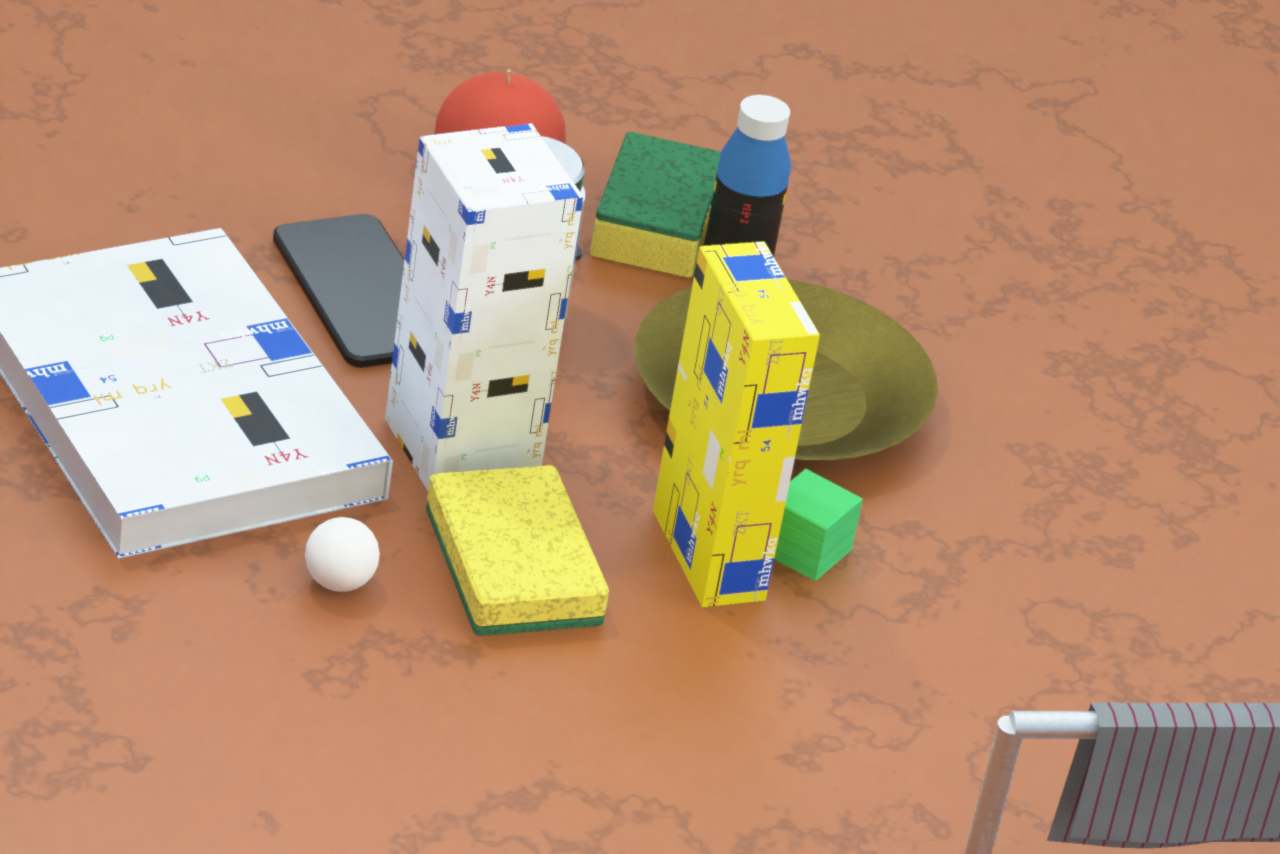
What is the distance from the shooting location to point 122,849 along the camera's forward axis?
6.143ft

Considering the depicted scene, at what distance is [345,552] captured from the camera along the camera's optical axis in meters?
2.028

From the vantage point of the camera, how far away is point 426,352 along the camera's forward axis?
6.903ft

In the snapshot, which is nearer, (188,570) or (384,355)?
(188,570)

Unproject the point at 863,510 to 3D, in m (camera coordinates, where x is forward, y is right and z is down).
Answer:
(2.176, 0.128, 0.048)

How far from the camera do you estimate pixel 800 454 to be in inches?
85.82

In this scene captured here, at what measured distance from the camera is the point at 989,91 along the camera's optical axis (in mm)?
2569

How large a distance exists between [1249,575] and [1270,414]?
165 mm

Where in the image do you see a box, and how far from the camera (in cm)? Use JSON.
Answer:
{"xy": [482, 301], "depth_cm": 205.8}

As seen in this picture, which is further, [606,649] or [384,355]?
[384,355]

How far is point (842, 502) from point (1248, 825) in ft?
1.229

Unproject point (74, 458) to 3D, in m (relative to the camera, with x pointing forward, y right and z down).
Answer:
(2.086, -0.311, 0.017)

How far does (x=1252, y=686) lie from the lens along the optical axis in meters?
2.097

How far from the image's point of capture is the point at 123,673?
6.484 ft

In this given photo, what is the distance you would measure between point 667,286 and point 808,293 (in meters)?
0.089

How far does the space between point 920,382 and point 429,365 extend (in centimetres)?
31.9

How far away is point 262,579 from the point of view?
6.735 ft
